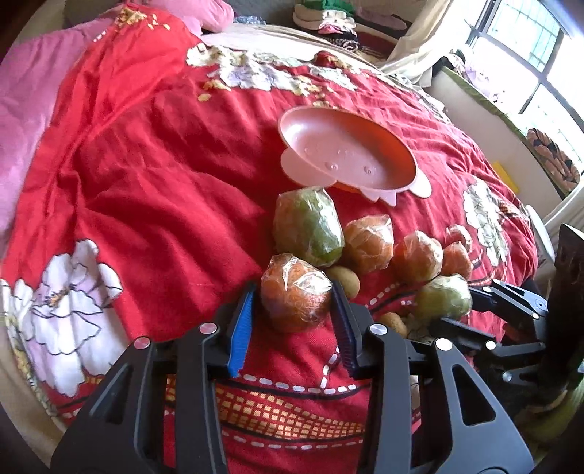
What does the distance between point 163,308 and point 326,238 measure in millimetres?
102

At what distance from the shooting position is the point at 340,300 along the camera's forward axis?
0.323 ft

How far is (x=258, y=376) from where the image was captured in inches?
3.87

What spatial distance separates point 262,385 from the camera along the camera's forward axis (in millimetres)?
97

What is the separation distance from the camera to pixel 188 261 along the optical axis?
0.117 m

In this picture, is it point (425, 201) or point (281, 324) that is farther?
point (425, 201)

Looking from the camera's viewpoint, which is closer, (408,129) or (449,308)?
(449,308)

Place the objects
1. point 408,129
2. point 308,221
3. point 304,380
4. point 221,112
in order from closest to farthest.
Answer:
point 304,380 < point 308,221 < point 221,112 < point 408,129

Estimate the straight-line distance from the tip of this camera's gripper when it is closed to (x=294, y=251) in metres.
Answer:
0.024

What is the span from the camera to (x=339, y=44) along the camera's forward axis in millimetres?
1150

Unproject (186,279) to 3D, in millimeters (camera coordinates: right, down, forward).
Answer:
(-57, 25, 111)

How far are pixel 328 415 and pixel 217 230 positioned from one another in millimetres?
132

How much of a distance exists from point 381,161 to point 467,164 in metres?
0.290

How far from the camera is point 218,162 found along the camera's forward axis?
0.572 ft

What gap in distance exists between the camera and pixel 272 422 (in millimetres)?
87

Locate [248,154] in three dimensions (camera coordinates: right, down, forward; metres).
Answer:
(-0.037, -0.068, 0.183)

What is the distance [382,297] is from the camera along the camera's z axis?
152mm

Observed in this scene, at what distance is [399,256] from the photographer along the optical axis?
0.537ft

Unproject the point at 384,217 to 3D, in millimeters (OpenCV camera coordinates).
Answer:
(67, -11, 153)

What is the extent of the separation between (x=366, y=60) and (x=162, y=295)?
1.926 metres

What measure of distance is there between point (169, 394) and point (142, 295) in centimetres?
5.7

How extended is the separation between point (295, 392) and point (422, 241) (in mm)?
135

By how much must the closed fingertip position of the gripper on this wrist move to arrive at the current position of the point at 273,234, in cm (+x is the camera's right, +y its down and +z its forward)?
(-1.1, -3.4, 1.3)

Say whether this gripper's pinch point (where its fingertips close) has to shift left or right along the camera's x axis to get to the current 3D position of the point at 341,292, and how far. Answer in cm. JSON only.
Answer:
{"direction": "right", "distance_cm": 2.4}

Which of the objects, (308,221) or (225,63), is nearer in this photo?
(308,221)

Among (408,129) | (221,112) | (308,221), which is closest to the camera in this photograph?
(308,221)

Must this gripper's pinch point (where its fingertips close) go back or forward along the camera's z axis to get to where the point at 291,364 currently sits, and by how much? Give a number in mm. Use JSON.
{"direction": "back", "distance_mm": 24}
